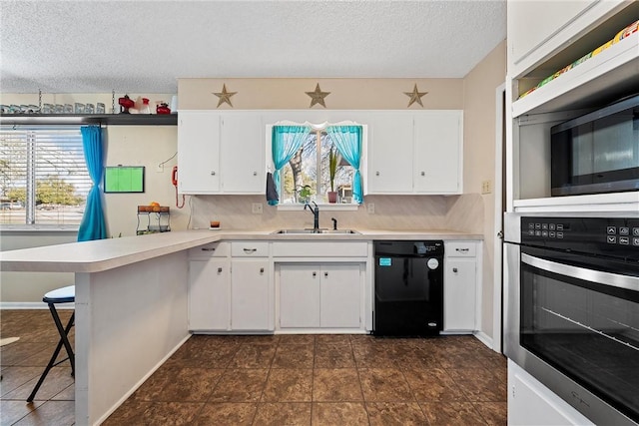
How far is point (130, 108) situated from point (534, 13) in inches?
147

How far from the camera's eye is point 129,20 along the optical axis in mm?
2143

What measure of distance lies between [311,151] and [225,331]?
2097 mm

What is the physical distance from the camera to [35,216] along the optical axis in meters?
3.50

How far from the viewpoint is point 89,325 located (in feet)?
4.82

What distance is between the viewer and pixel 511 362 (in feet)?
3.95

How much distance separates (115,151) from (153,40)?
1.65m

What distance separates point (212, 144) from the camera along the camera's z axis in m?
2.95

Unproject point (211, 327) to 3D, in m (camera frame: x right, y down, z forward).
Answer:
(-0.98, 1.04, 2.60)

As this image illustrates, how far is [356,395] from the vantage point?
1.76 metres

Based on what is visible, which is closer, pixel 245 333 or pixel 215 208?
pixel 245 333

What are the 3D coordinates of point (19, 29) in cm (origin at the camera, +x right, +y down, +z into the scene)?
(-235, -144, 226)

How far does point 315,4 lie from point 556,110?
1.65 meters

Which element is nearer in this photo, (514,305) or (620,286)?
(620,286)

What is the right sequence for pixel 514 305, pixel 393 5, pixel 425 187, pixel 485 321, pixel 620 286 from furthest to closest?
pixel 425 187, pixel 485 321, pixel 393 5, pixel 514 305, pixel 620 286

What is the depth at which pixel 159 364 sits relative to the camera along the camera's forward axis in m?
2.11

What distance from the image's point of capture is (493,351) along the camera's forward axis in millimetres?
2338

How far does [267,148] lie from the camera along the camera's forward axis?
3.17 m

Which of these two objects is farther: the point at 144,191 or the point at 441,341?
the point at 144,191

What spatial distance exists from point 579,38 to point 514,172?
1.52 ft

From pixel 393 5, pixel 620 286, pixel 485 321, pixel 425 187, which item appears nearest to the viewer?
pixel 620 286

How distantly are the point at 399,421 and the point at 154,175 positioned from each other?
3445 mm

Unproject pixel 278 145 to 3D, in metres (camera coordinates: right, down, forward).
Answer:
(-0.46, -0.75, 3.20)
